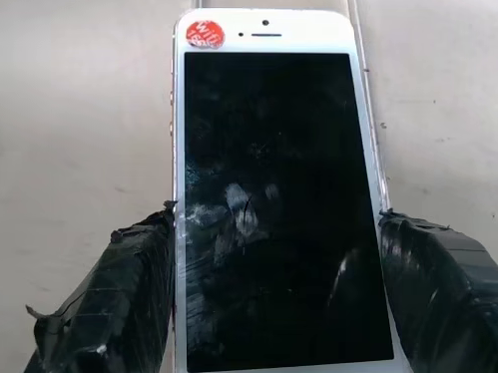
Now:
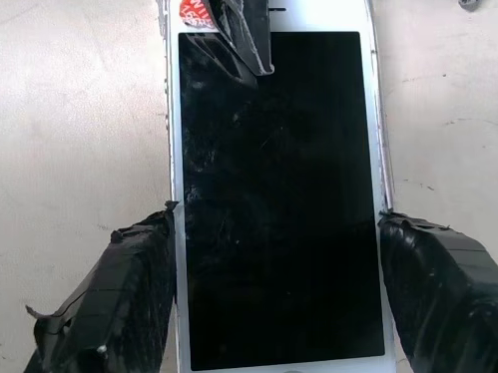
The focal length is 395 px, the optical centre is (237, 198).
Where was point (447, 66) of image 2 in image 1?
[436, 92]
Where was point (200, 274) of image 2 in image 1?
moved
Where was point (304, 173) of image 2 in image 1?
moved
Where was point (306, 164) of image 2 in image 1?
moved
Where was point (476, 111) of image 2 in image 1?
[463, 131]
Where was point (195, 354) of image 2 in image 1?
moved
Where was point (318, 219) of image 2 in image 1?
moved
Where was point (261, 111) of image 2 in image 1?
moved
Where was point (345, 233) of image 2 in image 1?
moved
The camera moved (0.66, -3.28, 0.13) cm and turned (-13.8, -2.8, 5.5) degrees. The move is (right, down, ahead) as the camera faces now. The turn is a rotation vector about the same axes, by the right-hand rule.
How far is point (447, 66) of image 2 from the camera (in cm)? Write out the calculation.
Match in image 1: (436, 92)
Lens distortion: small
Corrected for the turn = (436, 92) rotated by (13.8, 2.8, -5.5) degrees = (467, -47)
Disparity in y = -47 - 66 = -113 px
Pixels from centre = -47 - 198 = -245 px
Depth = (focal length * move down - pixels from centre * move ahead) / disparity = (395 * (-3.28) - (-245) * 0.13) / (-113) = (-1295.6 - (-31.85)) / (-113) = -1263.75 / (-113) = 11.2 cm
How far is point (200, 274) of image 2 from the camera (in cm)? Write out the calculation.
Match in image 1: it moved, so can't triangulate
Depth: about 9.7 cm
